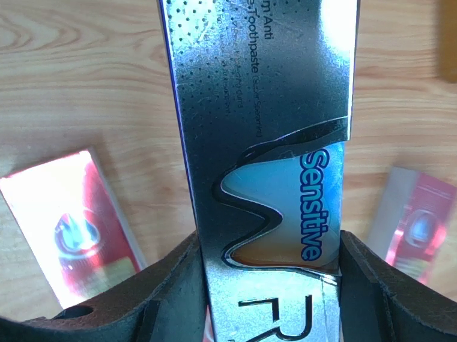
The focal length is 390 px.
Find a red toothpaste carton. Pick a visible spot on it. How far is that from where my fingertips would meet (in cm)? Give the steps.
Where the fingertips would meet: pixel (275, 240), depth ≈ 14.9 cm
Red toothpaste carton: pixel (409, 229), depth ≈ 35.5 cm
Ahead = object depth - fingertip depth = 35.5 - 14.9 = 20.6 cm
Right of the fingertips ≈ 12.1 cm
Down from the fingertips ≈ 1.7 cm
Distance = √(ahead² + right² + down²) = √(20.6² + 12.1² + 1.7²) = 24.0 cm
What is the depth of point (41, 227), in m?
0.241
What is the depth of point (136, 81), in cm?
28.5
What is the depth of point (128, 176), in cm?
29.3
